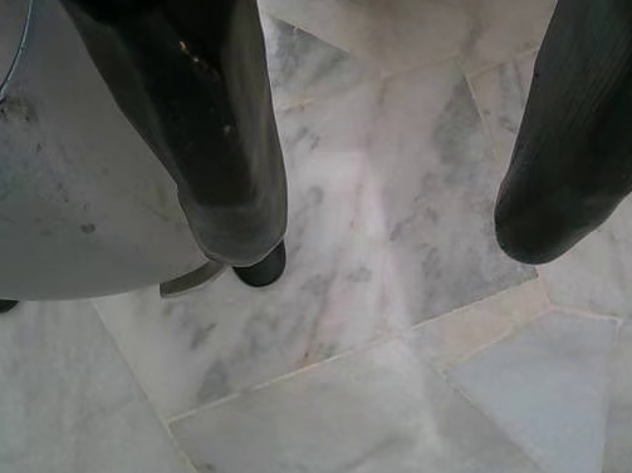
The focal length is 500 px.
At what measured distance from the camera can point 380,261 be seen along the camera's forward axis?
0.62 meters

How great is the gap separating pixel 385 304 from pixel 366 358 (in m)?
0.07

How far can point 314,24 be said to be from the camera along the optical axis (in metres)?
0.64

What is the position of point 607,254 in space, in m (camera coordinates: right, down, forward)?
(0.390, 0.024, 0.633)

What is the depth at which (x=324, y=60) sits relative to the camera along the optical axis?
2.093ft

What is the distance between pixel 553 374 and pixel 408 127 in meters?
0.37

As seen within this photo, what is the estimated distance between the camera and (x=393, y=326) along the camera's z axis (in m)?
0.62

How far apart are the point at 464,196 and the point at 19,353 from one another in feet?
1.87

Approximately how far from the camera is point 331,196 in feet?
2.05

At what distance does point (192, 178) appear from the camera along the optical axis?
6.9 centimetres

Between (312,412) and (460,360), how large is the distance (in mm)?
197

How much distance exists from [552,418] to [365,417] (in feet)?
0.81

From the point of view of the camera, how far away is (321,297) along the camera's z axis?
61.5 centimetres

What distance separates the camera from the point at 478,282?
62.3cm

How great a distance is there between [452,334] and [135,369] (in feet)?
1.28

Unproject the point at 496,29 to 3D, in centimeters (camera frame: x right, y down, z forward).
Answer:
(24.1, -27.7, 64.9)

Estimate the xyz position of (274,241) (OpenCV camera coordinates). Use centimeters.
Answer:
(-0.8, 0.1, 9.5)

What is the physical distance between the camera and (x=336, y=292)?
0.62 metres
